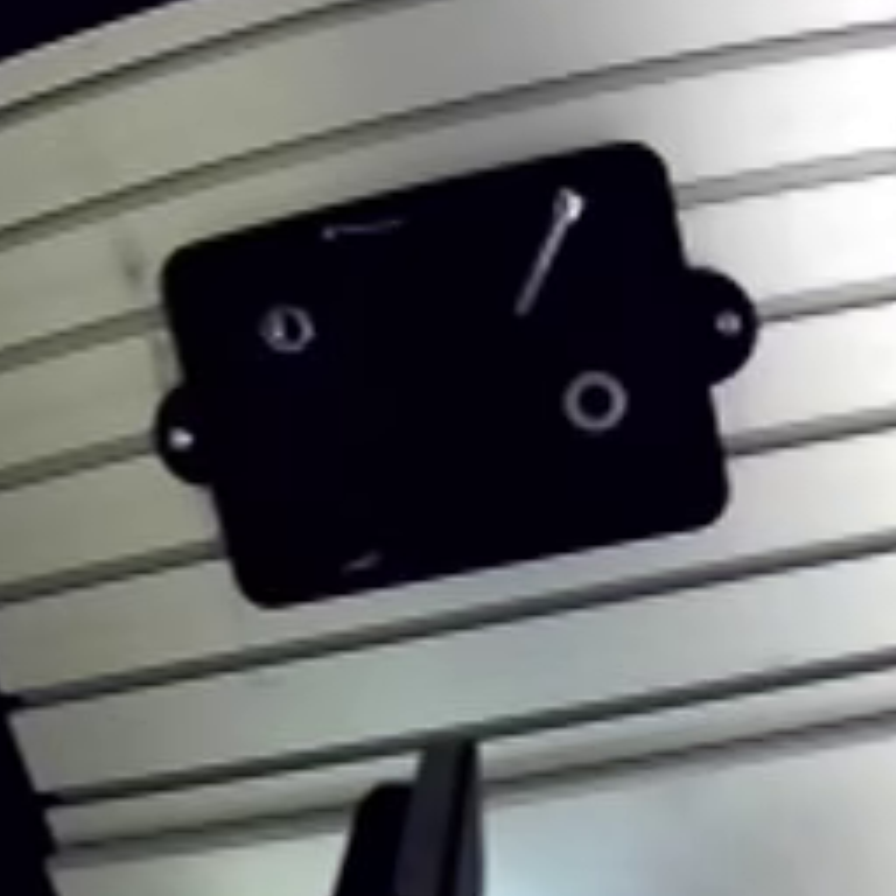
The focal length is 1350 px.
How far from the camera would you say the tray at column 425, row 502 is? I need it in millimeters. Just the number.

525

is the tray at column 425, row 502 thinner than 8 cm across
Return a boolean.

False

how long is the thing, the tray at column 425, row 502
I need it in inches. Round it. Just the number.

10

